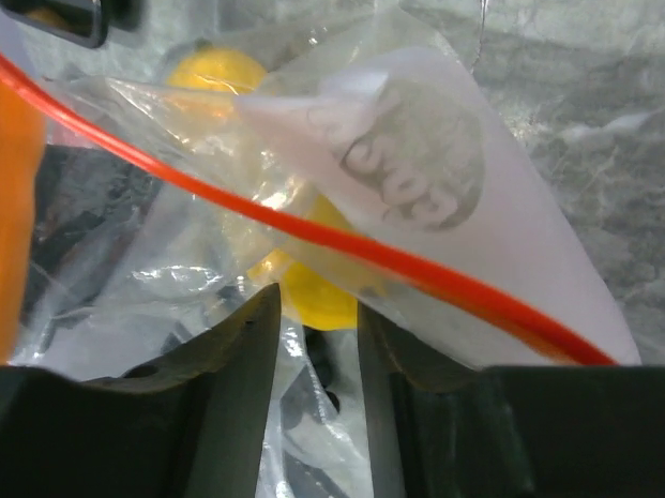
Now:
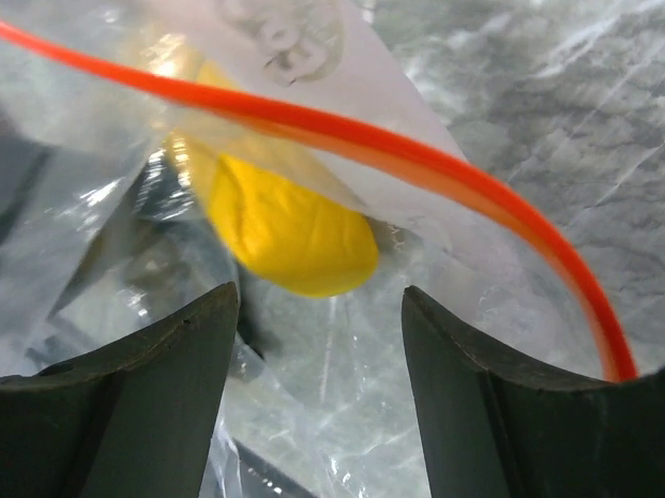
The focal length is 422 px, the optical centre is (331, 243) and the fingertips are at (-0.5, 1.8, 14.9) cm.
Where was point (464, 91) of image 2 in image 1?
[575, 191]
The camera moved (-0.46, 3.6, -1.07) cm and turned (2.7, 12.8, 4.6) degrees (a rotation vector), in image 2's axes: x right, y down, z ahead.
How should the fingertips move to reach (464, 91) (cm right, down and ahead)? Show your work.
In image 1: (575, 191)
Lens distortion: small
Corrected for the turn = (575, 191) rotated by (-2.7, -12.8, -4.6) degrees = (458, 201)
Shift in y = 201 - 91 = 110 px
Pixels from centre = 201 - 243 = -42 px
Depth = (focal length × move down - pixels from centre × move ahead) / shift = (422 × 3.6 - (-42) × (-1.07)) / 110 = (1519.2 - 44.94) / 110 = 1474.26 / 110 = 13.4 cm
Right of the camera = (x - centre x) × depth / focal length = (464 - 331) × 13.4 / 422 = 4.2 cm
Down from the camera = (y - centre y) × depth / focal length = (91 - 243) × 13.4 / 422 = -4.8 cm
From the fingertips = (right, down, depth) - fingertips = (4.2, -4.8, 13.4) - (-0.5, 1.8, 14.9) = (4.7, -6.6, -1.5) cm
If I closed now, would that point be between the fingertips? no
